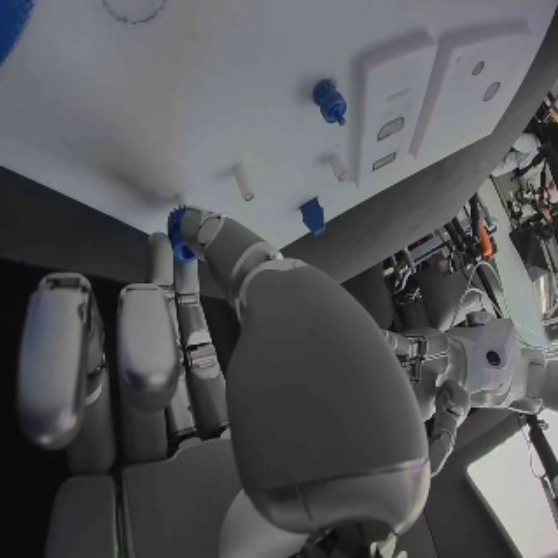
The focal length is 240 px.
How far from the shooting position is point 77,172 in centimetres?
8.3

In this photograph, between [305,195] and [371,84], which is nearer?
[371,84]

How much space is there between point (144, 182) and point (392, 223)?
0.391 meters

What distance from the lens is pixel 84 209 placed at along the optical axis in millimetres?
103

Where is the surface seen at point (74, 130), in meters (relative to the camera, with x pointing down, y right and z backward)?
(-0.053, -0.083, -0.068)

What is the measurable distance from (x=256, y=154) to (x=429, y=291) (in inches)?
62.93

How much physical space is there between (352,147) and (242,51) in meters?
0.109

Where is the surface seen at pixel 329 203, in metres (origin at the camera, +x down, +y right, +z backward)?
(-0.059, 0.051, -0.229)

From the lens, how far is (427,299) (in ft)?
4.538

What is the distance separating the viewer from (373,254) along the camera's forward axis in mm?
530

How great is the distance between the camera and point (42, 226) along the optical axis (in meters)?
0.091

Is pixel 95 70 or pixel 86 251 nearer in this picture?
pixel 95 70

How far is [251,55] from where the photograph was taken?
0.084m

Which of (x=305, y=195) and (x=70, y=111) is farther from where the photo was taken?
(x=305, y=195)

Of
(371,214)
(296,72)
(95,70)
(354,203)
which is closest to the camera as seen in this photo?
(95,70)

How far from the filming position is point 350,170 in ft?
0.625

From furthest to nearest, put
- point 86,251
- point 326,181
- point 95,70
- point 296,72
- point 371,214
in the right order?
point 371,214, point 326,181, point 86,251, point 296,72, point 95,70

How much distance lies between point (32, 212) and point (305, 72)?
15.5 cm

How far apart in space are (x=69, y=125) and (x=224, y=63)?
2.70 inches

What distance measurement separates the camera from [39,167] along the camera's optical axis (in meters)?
0.067

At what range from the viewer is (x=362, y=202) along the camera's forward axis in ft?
0.887

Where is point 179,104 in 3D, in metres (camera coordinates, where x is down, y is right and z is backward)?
(-0.063, -0.041, -0.088)

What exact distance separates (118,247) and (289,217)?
0.492 ft
